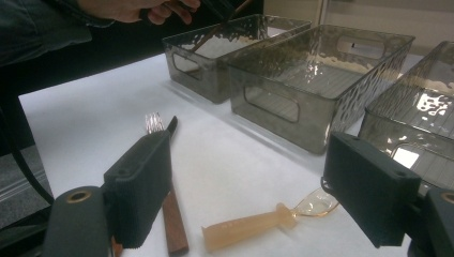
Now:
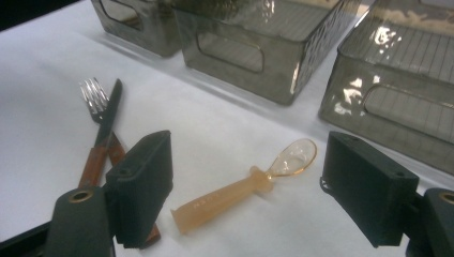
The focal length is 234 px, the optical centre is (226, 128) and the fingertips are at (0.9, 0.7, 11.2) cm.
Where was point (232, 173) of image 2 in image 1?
[260, 206]
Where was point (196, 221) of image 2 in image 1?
[221, 241]
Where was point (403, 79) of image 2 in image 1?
[430, 140]
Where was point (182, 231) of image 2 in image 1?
[208, 250]
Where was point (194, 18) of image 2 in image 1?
[244, 74]
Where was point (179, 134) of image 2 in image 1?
[217, 167]
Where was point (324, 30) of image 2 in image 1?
[358, 92]
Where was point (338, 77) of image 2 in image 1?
[365, 132]
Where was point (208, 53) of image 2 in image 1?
[252, 102]
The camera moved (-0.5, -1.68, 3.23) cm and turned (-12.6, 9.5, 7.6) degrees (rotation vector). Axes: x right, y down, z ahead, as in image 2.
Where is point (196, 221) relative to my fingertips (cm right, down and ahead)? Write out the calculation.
Match in image 1: (221, 241)
Lens distortion: small
Without the rotation = (221, 241) rotated by (12.6, -9.5, -7.6) degrees = (194, 186)
Disparity in y = 186 - 221 = -35 px
Pixels from centre = 186 - 128 = 58 px
Depth = (focal length * move down - pixels from centre * move ahead) / disparity = (234 * (-1.68) - 58 * 3.23) / (-35) = (-393.12 - 187.34) / (-35) = -580.46 / (-35) = 16.6 cm
Right of the camera = (x - centre x) * depth / focal length = (196 - 226) * 16.6 / 234 = -2.1 cm
Down from the camera = (y - centre y) * depth / focal length = (221 - 128) * 16.6 / 234 = 6.6 cm
From the fingertips = (right, down, depth) - fingertips = (-2.1, 6.6, 16.6) - (0.9, 0.7, 11.2) = (-3.0, 5.9, 5.4) cm
If I closed now, would that point be between the fingertips? no
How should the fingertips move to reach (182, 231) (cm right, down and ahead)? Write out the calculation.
Match in image 1: (208, 250)
Lens distortion: small
Without the rotation = (208, 250) rotated by (12.6, -9.5, -7.6) degrees = (183, 196)
Disparity in y = 196 - 231 = -35 px
Pixels from centre = 196 - 128 = 68 px
Depth = (focal length * move down - pixels from centre * move ahead) / disparity = (234 * (-1.68) - 68 * 3.23) / (-35) = (-393.12 - 219.64) / (-35) = -612.76 / (-35) = 17.5 cm
Right of the camera = (x - centre x) * depth / focal length = (182 - 226) * 17.5 / 234 = -3.3 cm
Down from the camera = (y - centre y) * depth / focal length = (231 - 128) * 17.5 / 234 = 7.7 cm
From the fingertips = (right, down, depth) - fingertips = (-3.3, 7.7, 17.5) - (0.9, 0.7, 11.2) = (-4.2, 7.0, 6.3) cm
If I closed now, would that point be between the fingertips? no
